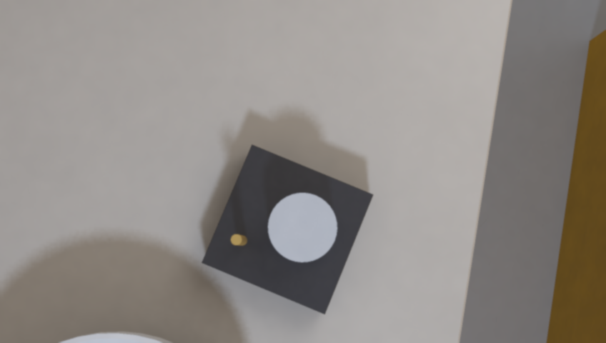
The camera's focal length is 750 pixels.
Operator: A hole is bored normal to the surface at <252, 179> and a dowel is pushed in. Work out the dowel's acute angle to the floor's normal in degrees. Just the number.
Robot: 0
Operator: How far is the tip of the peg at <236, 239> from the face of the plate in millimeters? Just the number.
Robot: 58
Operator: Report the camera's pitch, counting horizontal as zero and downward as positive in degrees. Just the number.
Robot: 84
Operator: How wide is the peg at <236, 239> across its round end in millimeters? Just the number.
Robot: 8
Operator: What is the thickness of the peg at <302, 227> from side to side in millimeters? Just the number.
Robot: 53
